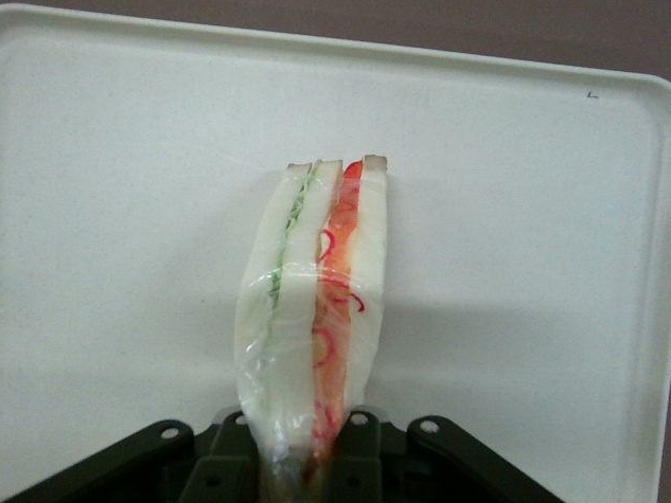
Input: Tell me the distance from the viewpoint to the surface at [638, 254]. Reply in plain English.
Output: From the lens, the surface at [638, 254] is about 0.228 meters away.
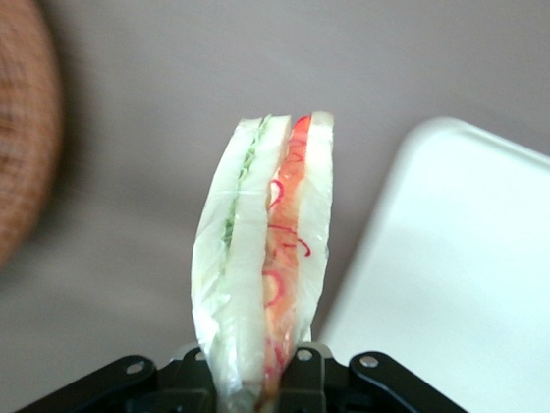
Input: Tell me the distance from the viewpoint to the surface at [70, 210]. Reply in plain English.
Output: From the lens, the surface at [70, 210] is about 0.290 meters away.
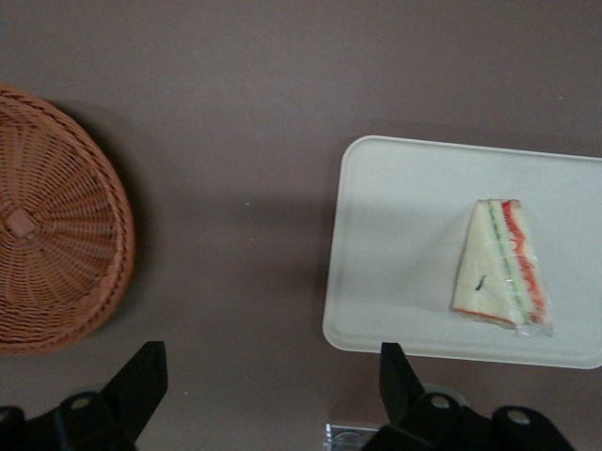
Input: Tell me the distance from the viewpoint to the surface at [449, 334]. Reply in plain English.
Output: From the lens, the surface at [449, 334] is about 0.463 meters away.
